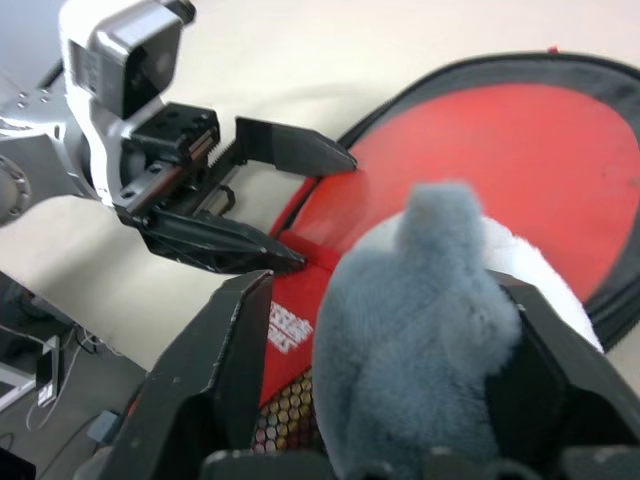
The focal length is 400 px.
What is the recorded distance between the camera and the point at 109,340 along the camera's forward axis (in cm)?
23.9

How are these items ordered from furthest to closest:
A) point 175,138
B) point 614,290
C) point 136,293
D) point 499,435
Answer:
point 136,293
point 175,138
point 614,290
point 499,435

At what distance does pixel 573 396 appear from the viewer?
2.39 inches

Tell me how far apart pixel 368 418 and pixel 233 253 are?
10.3cm

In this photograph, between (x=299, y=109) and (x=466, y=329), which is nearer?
(x=466, y=329)

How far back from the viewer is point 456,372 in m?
0.076

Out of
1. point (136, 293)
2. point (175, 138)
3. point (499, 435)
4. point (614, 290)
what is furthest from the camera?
point (136, 293)

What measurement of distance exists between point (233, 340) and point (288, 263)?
0.328 ft

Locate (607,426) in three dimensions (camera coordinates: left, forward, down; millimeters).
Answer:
(-44, 59, 28)

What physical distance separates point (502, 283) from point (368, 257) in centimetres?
3.0

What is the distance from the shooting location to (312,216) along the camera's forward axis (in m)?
0.204

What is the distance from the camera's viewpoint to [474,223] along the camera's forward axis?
0.274ft

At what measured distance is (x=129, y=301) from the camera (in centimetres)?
25.4

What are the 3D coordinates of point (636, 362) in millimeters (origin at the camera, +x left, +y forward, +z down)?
(-99, 120, 38)

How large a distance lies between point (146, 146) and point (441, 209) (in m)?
0.155

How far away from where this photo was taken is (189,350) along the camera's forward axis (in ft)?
0.220

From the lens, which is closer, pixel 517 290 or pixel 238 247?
pixel 517 290

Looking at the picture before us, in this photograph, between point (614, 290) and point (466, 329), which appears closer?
point (466, 329)

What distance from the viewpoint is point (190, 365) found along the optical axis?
2.53 inches

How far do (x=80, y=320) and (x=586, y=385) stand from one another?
0.286 m

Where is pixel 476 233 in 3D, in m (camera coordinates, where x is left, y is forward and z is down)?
(-0.034, 0.083, -0.001)

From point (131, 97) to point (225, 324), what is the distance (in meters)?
0.147

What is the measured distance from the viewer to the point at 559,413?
62mm
